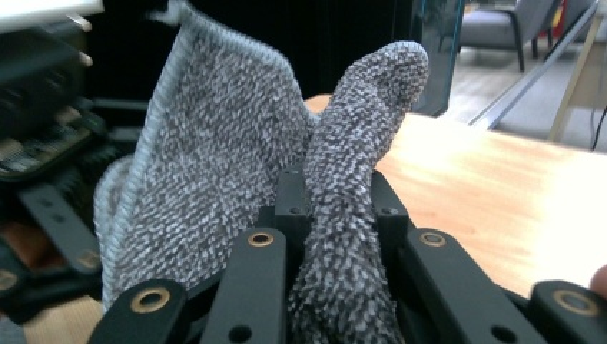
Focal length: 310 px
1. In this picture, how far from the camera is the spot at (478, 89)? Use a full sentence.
The spot at (478, 89) is at a depth of 232.0 centimetres.
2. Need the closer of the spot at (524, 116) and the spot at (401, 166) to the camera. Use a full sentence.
In this photo, of the spot at (524, 116) and the spot at (401, 166), the one closer to the camera is the spot at (401, 166).
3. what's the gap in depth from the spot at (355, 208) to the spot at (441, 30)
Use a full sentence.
The spot at (441, 30) sits deeper in the scene than the spot at (355, 208), by 156.9 centimetres.
